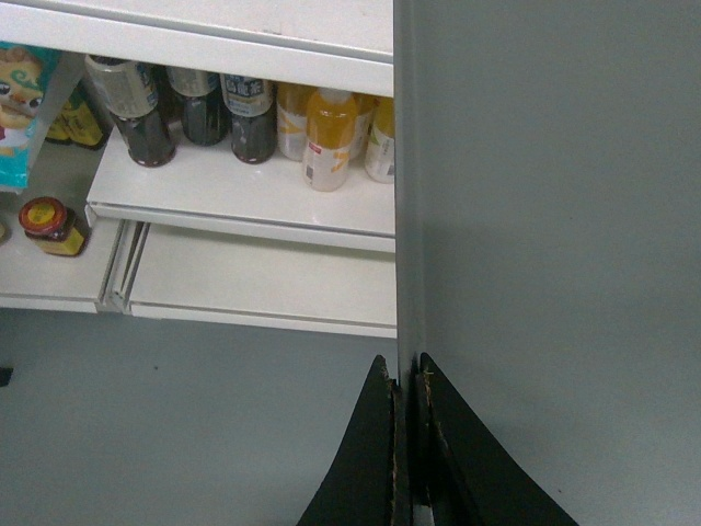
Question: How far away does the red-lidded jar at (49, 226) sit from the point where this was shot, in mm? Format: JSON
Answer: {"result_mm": 731}

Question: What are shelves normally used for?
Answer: Storing or displaying items

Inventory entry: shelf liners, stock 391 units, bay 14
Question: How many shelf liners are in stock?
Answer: 391 units

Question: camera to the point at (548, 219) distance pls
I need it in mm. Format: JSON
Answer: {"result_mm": 122}

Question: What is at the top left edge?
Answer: It is a blue package with a cartoon animal on it.

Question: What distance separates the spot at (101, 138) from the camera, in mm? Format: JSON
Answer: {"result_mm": 789}

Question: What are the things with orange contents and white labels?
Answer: Drink bottles

